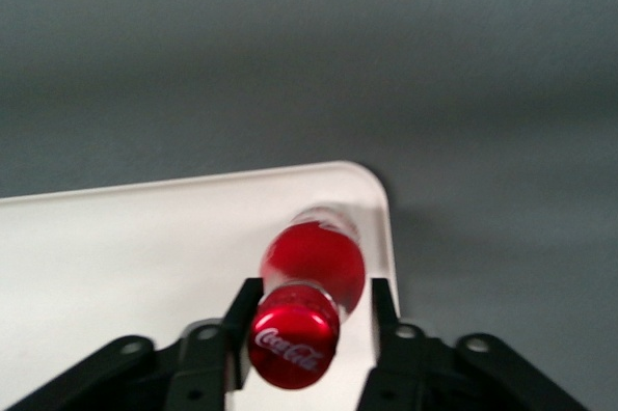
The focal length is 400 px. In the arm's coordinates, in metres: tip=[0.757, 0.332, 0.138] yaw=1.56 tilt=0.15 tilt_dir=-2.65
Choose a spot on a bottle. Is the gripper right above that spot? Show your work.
Bottle: pixel (313, 259)
Spot straight below the gripper: (311, 299)
Error right in the image: about -0.001 m
Error up in the image: about 0.012 m
Image right, in the arm's axes = (cos(yaw), sin(yaw)) = (cos(1.56), sin(1.56)) = (0.011, 1.000)
Image up, in the arm's axes = (-sin(yaw), cos(yaw)) = (-1.000, 0.011)
Move = error right * image right + error up * image up = -0.001 * (0.011, 1.000) + 0.012 * (-1.000, 0.011) = (-0.012, -0.001) m
Goal = tip + move = (0.757, 0.332) + (-0.012, -0.001) = (0.745, 0.331) m
Length of the move = sqrt((-0.012)^2 + (-0.001)^2) = 0.012 m
Lined up (within 0.02 m)? 0.012 < 0.02, so yes
